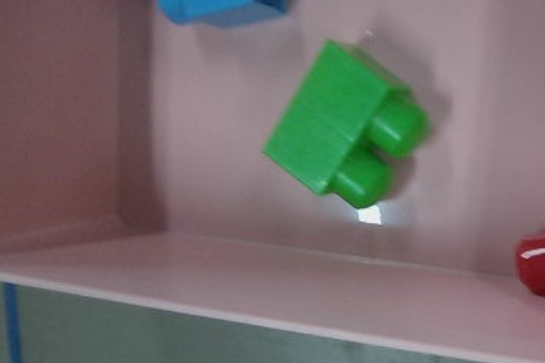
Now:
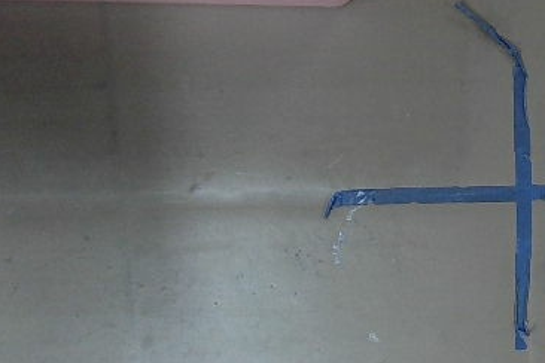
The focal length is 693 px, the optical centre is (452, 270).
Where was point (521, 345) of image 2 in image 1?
out of view
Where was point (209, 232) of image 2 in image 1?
out of view
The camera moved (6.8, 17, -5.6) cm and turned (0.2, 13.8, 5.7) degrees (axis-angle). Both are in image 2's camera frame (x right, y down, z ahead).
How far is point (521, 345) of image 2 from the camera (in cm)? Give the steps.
Match in image 1: out of view, so can't triangulate
Depth: about 45.1 cm
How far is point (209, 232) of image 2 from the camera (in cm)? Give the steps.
Match in image 1: out of view, so can't triangulate
Depth: about 43.8 cm
